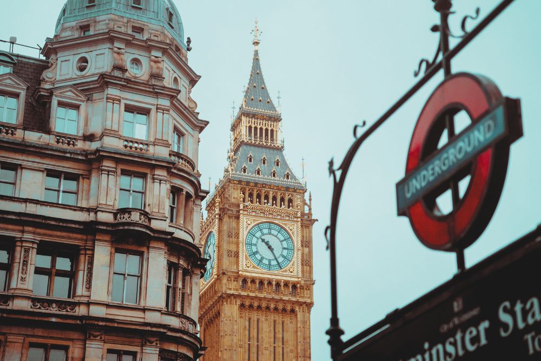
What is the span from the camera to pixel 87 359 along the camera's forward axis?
34.8 meters

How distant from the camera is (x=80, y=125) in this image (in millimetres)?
40375

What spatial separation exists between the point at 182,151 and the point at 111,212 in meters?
6.60

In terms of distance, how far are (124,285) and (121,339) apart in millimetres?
2509

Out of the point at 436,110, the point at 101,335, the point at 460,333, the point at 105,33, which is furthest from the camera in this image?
the point at 105,33

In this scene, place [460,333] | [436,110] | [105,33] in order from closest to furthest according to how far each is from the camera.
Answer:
[460,333]
[436,110]
[105,33]

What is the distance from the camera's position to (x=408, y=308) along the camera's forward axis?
854 centimetres

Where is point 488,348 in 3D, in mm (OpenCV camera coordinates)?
(1843, 1420, 7270)

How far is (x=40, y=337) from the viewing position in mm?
34469

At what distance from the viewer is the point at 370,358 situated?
30.3 feet

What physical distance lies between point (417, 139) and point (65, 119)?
33248 millimetres

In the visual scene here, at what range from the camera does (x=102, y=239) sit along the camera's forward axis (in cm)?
3709

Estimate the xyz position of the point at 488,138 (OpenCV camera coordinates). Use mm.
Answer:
(2024, -391, 7965)

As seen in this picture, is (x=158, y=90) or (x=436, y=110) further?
(x=158, y=90)

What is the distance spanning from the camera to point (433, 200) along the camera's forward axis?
906cm

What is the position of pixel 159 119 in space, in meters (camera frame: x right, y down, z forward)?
(-5.27, -2.91, 40.94)

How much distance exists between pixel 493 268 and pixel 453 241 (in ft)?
3.80

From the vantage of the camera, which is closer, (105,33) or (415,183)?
(415,183)

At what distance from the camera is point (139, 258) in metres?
37.8

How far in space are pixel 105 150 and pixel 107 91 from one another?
3448 millimetres

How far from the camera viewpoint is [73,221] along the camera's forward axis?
37000 mm

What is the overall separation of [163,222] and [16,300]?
734 centimetres

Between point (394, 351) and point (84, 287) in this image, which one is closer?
point (394, 351)
